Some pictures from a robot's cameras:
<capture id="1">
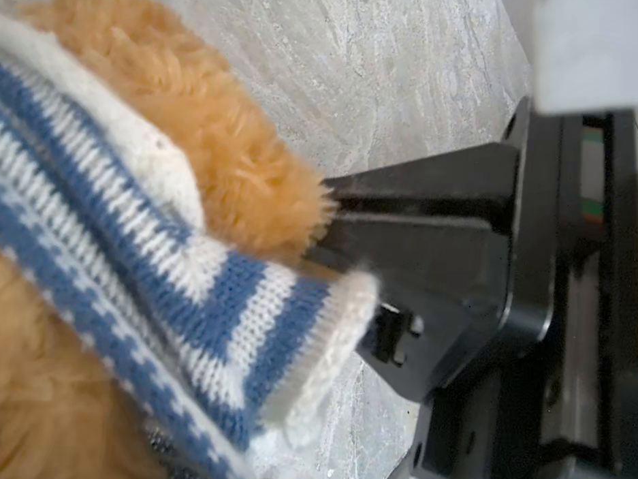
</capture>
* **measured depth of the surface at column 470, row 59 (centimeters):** 47.0
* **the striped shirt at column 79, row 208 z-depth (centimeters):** 8.2
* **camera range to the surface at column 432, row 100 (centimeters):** 42.2
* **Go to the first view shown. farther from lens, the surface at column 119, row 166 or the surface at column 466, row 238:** surface at column 466, row 238
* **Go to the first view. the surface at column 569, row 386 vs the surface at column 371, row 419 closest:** surface at column 569, row 386
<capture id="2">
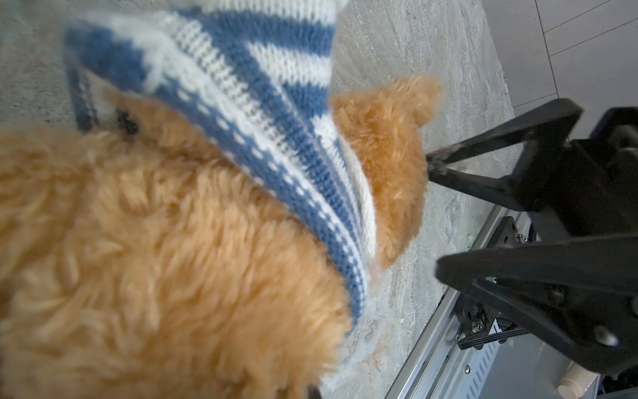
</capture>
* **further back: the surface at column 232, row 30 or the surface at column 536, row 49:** surface at column 536, row 49
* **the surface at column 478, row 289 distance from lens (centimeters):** 13.0
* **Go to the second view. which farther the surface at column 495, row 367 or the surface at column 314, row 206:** surface at column 495, row 367
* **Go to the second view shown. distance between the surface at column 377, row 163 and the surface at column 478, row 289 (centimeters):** 7.2
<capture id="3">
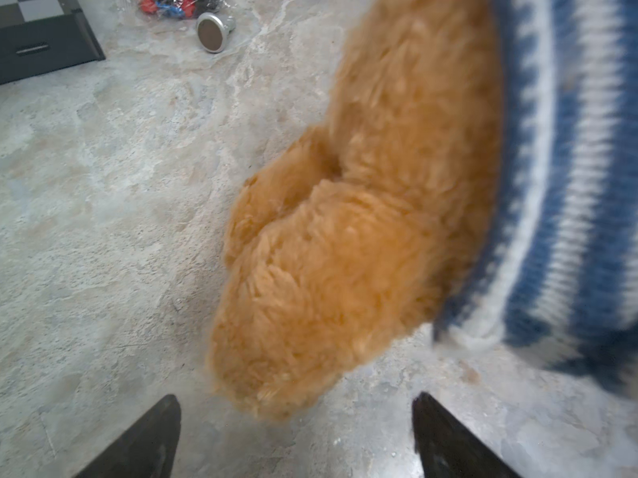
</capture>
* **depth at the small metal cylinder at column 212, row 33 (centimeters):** 26.2
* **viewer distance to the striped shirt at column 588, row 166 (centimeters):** 5.4
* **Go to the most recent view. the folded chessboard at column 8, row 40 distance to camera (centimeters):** 20.2
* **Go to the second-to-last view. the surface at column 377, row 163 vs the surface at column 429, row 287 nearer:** surface at column 377, row 163
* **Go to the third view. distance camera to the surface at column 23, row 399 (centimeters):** 12.7
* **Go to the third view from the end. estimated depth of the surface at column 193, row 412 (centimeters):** 8.2
